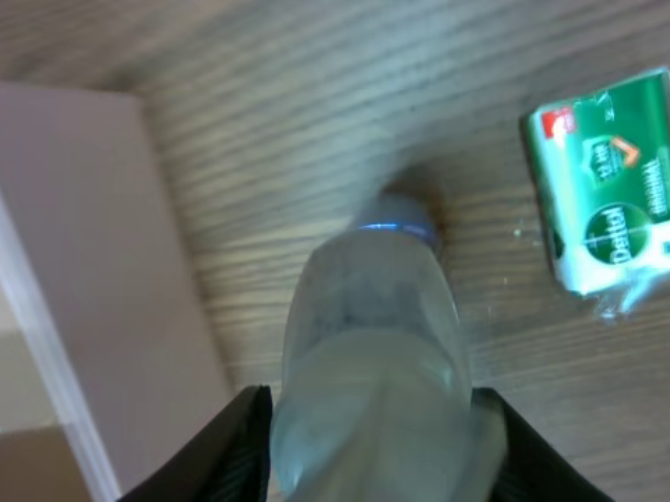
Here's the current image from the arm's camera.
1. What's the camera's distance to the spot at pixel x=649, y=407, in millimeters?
Maybe 237 millimeters.
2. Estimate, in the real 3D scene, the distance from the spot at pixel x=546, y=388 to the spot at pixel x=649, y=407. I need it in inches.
Approximately 2.2 inches.
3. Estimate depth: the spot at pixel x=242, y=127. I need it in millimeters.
I'd say 239 millimeters.
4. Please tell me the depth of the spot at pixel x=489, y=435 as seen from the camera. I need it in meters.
Somewhere near 0.073 meters.
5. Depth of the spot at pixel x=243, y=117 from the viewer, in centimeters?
23.7 centimeters from the camera.
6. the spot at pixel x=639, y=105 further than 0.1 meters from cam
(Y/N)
Y
